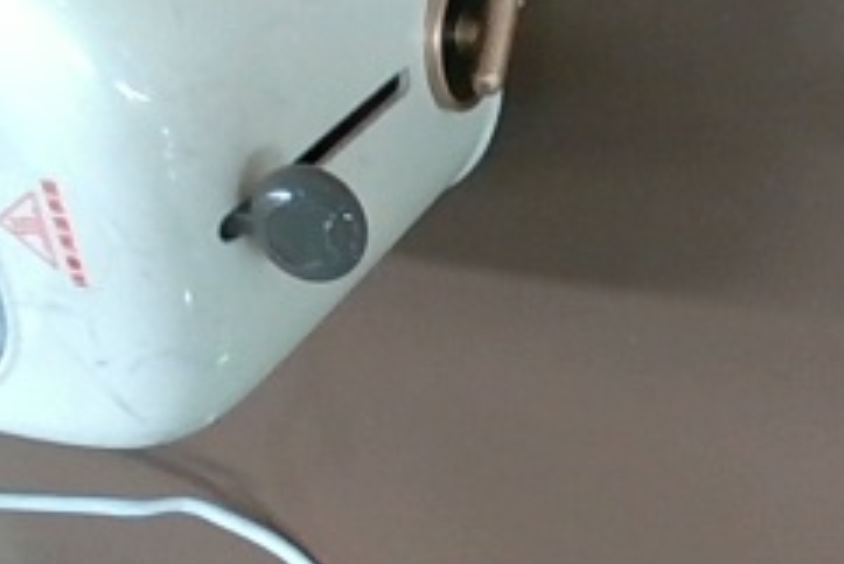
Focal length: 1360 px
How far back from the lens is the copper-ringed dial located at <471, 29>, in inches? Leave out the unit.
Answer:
13.4
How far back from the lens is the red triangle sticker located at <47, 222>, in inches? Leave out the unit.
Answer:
10.3
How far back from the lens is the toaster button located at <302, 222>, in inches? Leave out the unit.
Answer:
10.2
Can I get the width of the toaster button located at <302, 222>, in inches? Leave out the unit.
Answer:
1.0
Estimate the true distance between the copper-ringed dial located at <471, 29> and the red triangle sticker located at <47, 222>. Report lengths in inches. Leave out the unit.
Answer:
4.9
